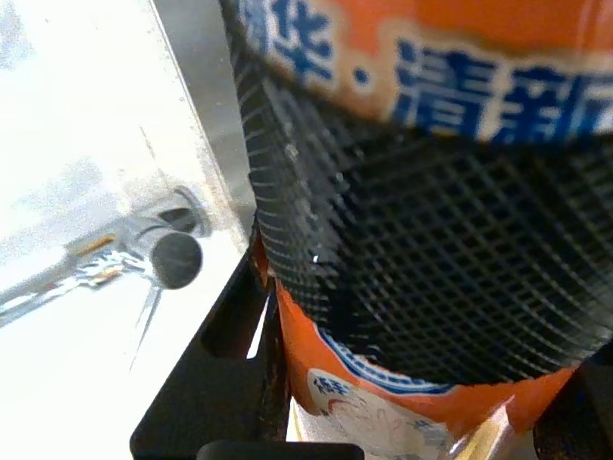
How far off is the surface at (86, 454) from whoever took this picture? Around 0.51 m
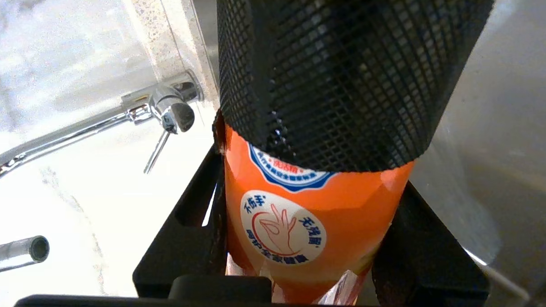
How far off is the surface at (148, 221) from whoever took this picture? Around 0.59 m
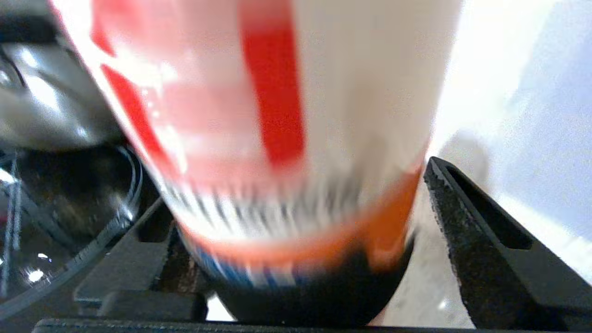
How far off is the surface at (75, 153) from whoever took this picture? Around 0.28 m
